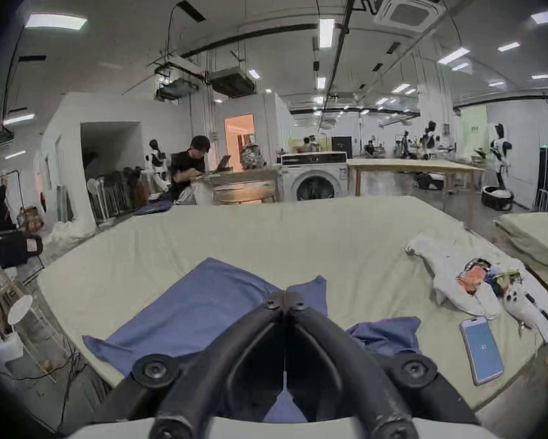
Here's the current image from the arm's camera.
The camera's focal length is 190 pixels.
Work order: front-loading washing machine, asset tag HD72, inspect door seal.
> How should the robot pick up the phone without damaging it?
Grip it gently by its long edges and avoid pressing on the screen.
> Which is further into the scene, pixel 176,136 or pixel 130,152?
pixel 176,136
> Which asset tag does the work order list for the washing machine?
The washing machine's asset tag is HD72.
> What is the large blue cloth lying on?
The cream-covered table.
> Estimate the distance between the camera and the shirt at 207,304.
41 cm
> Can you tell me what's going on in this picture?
Dark robot grippers reach over a cream-covered table with blue cloth, a white printed garment and a phone on it, in a workshop with a washing machine, a person and several robots in the background.
